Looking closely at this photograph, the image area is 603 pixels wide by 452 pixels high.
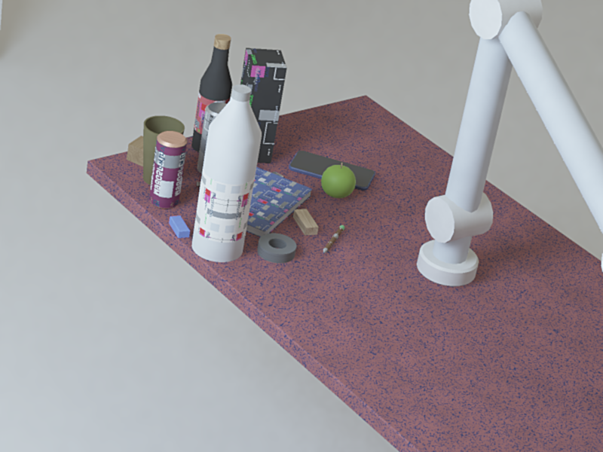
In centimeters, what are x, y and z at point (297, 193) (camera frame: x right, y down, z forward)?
(-0.8, -5.8, 312.4)

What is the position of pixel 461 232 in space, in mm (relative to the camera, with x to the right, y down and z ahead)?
(272, 11, 2914)

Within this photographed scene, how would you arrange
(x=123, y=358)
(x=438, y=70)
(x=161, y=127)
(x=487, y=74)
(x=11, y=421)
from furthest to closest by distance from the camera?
(x=438, y=70), (x=123, y=358), (x=11, y=421), (x=161, y=127), (x=487, y=74)

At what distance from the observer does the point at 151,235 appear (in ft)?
13.745

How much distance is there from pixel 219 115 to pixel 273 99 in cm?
35.6

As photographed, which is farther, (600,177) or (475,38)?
(475,38)

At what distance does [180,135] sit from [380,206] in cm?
41.2

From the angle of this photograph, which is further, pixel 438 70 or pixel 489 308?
pixel 438 70

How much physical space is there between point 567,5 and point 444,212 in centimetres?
305.7

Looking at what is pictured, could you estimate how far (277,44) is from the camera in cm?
520.0

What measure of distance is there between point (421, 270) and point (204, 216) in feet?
1.295

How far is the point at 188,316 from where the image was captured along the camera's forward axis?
154.48 inches

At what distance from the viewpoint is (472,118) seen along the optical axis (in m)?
2.825

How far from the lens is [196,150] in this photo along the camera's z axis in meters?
3.229

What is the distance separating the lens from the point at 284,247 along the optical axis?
2.977 m

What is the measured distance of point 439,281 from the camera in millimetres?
2962

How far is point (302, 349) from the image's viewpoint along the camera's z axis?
9.005 ft
